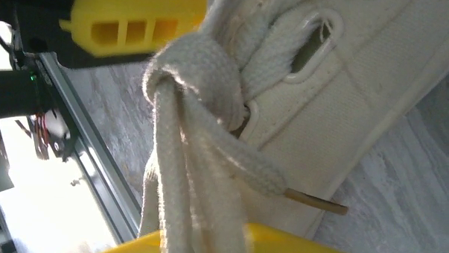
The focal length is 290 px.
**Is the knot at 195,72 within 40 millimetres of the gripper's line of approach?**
No.

